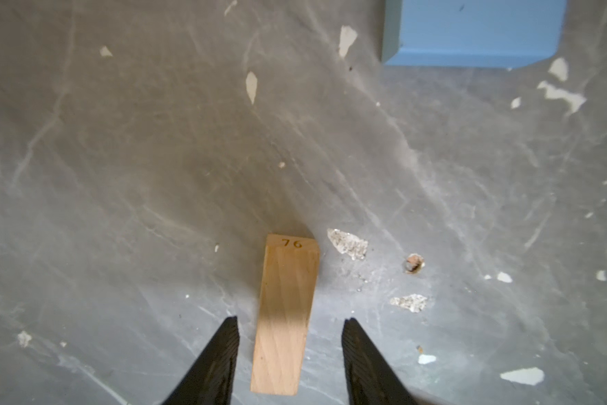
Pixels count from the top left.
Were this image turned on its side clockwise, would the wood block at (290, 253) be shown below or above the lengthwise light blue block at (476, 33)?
above
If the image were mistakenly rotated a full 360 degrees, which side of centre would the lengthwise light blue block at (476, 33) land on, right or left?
right
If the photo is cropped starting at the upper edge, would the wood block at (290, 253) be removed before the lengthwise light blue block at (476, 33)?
no
